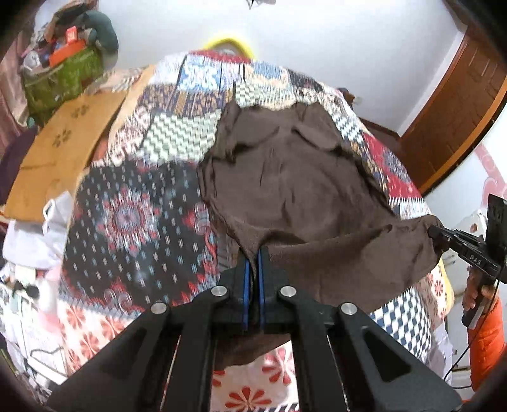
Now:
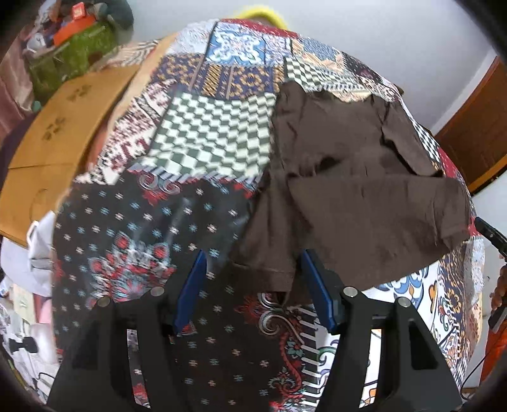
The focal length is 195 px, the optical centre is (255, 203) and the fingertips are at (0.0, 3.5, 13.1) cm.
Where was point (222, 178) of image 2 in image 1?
[182, 161]
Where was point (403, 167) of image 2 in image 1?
[304, 144]
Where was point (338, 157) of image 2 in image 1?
[254, 142]
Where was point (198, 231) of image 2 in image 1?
[166, 186]
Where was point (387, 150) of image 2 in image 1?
[295, 135]
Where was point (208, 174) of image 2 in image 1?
[175, 159]
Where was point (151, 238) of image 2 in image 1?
[140, 188]
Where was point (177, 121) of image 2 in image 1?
[156, 133]
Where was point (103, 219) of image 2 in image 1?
[113, 181]
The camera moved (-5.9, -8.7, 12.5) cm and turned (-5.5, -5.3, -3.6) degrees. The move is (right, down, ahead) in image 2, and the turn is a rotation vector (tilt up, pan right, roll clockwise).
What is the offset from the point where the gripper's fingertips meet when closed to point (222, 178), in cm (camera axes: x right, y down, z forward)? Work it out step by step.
Match in image 1: (182, 161)
Lens distortion: too large to triangulate
Depth by eye ≈ 19.1 cm
Right of the camera = (x − centre x) × depth / focal length = (222 − 255) × 19.1 / 195 = -3.2 cm
Down from the camera = (y − centre y) × depth / focal length = (178 − 203) × 19.1 / 195 = -2.4 cm
Offset = (right, down, depth) − fingertips = (-3.2, -2.4, 19.1) − (0.0, 3.5, 13.1) = (-3.2, -5.9, 6.0) cm
Between the fingers? no
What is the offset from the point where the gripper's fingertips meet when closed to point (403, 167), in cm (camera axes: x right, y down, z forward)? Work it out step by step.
Match in image 1: (304, 144)
Lens distortion: too large to triangulate
Depth by eye ≈ 19.1 cm
Right of the camera ≈ 18.9 cm
Down from the camera ≈ -4.6 cm
Offset = (right, down, depth) − fingertips = (18.9, -4.6, 19.1) − (0.0, 3.5, 13.1) = (18.9, -8.1, 6.0) cm
Between the fingers? no
